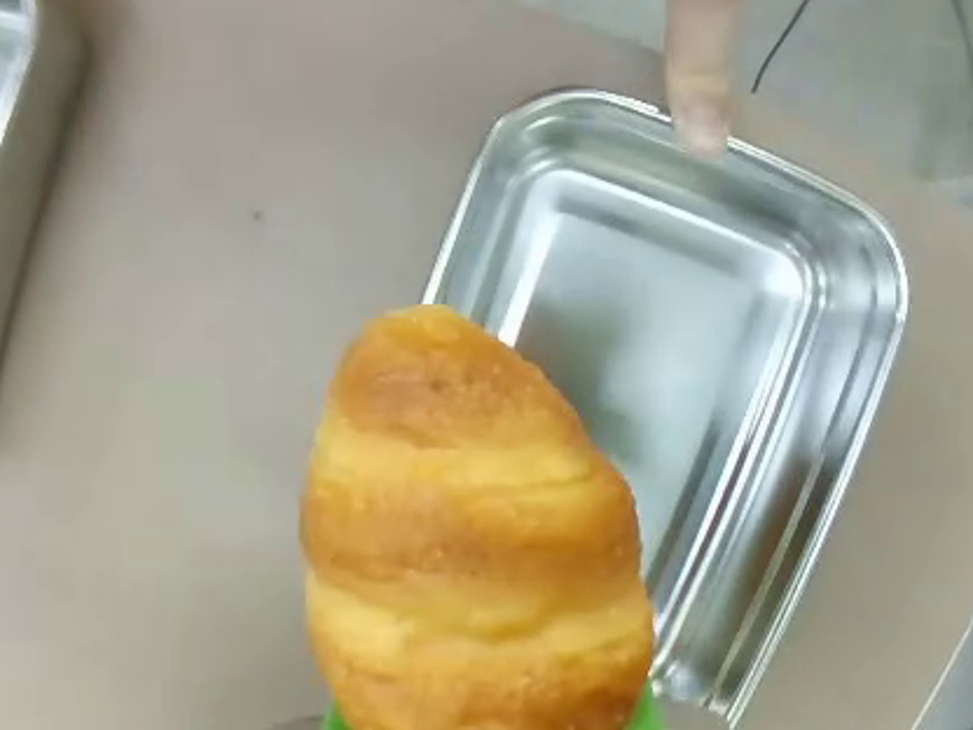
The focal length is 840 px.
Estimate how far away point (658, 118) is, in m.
0.203
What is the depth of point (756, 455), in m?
0.268
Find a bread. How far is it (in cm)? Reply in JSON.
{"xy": [480, 621], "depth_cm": 10.0}
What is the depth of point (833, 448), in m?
0.226
